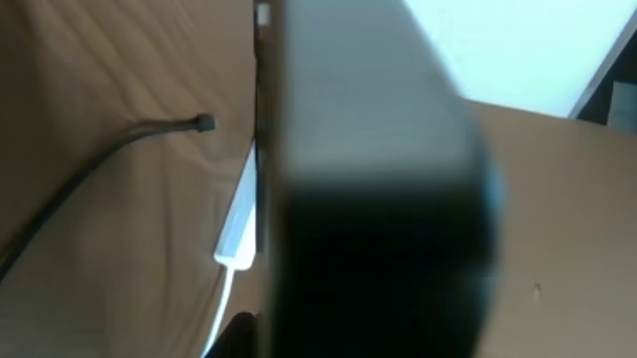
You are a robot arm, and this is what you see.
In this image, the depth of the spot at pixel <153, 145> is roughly 38.7 cm.
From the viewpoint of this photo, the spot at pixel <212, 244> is 53.5 cm away.
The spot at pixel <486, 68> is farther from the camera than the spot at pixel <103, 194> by 51.5 cm.
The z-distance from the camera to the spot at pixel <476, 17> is 74.3 cm.
